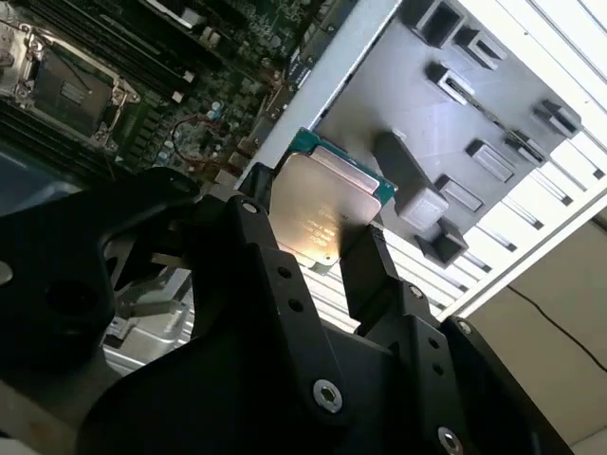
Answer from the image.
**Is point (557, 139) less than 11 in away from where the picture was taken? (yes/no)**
no

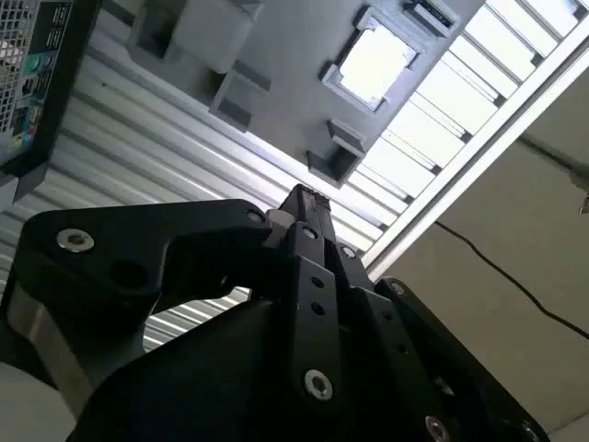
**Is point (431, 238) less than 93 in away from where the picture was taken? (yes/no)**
yes

